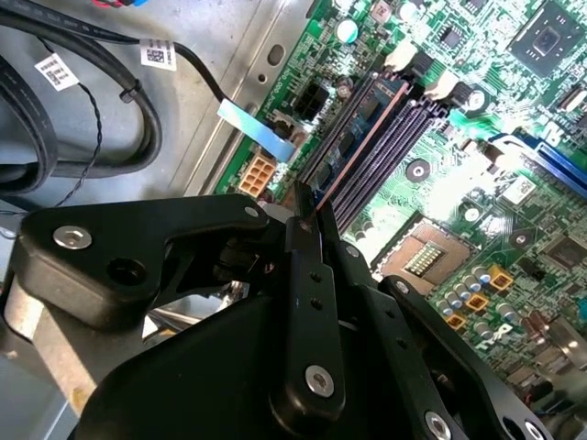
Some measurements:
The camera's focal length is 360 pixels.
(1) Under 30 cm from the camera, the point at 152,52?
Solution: Yes.
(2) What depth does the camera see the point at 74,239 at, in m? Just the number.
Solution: 0.069
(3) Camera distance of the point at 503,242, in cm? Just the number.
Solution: 19.8
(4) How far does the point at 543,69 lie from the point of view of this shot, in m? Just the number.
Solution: 0.155
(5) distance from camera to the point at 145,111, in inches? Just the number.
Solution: 6.5
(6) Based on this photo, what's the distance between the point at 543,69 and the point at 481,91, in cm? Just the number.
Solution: 2.6
